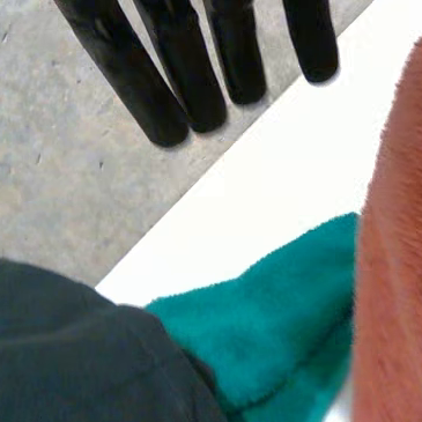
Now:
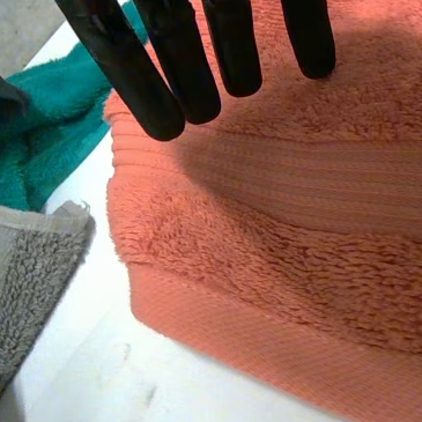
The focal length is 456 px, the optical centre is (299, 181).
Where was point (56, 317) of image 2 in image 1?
out of view
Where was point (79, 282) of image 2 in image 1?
out of view
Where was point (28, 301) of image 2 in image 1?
out of view
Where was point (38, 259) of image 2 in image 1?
out of view
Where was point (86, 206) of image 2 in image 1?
out of view
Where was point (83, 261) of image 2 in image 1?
out of view
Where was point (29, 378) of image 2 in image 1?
out of view
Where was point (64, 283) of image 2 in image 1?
out of view
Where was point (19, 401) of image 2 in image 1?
out of view
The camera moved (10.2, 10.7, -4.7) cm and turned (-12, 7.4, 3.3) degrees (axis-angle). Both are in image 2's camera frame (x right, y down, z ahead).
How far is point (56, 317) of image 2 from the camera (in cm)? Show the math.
Match in image 1: out of view, so can't triangulate
Estimated depth ≈ 19.8 cm
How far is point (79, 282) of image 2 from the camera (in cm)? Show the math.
Match in image 1: out of view, so can't triangulate
Estimated depth ≈ 20.3 cm
